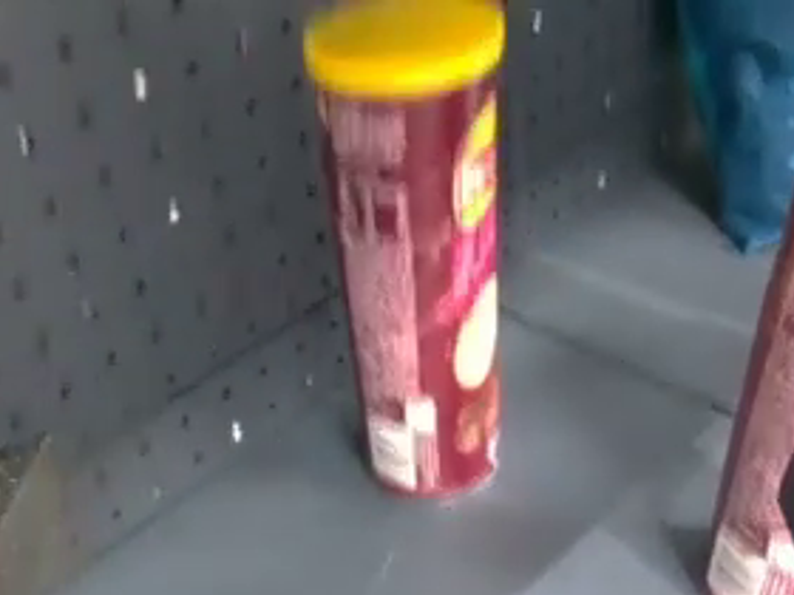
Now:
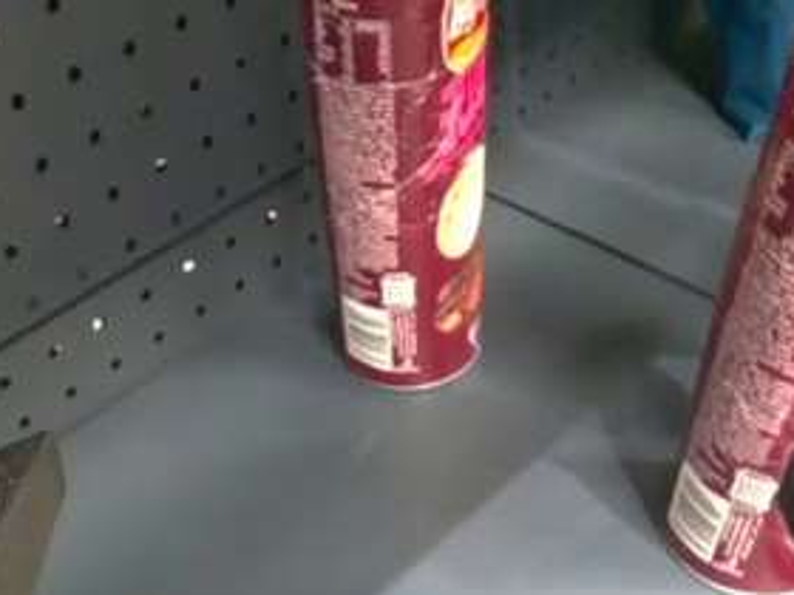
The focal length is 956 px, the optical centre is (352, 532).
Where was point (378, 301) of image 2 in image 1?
[402, 427]
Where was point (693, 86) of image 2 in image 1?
[693, 200]
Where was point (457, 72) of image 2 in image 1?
[469, 230]
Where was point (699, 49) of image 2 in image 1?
[696, 165]
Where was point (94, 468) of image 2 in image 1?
[139, 583]
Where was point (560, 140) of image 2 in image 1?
[570, 258]
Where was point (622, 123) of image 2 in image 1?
[629, 240]
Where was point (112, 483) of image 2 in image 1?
out of view
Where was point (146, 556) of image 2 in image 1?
out of view
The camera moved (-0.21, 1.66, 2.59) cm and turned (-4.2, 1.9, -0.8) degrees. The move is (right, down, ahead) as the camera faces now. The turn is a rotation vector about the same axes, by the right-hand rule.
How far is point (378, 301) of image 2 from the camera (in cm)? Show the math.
Match in image 1: (402, 427)
Lens distortion: small
Without the rotation = (402, 427) rotated by (4.2, -1.9, 0.8) degrees = (373, 356)
Disparity in y = 356 - 301 = 55 px
Pixels from centre = 356 - 532 = -176 px
Depth = (focal length · move down - pixels from centre · move ahead) / disparity = (956 · 1.66 - (-176) · 2.59) / 55 = (1586.96 - (-455.84)) / 55 = 2042.8 / 55 = 37.1 cm
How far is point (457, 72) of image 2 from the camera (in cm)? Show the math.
Match in image 1: (469, 230)
Lens distortion: small
Without the rotation = (469, 230) rotated by (4.2, -1.9, 0.8) degrees = (444, 154)
Disparity in y = 154 - 72 = 82 px
Pixels from centre = 154 - 532 = -378 px
Depth = (focal length · move down - pixels from centre · move ahead) / disparity = (956 · 1.66 - (-378) · 2.59) / 82 = (1586.96 - (-979.02)) / 82 = 2565.98 / 82 = 31.3 cm
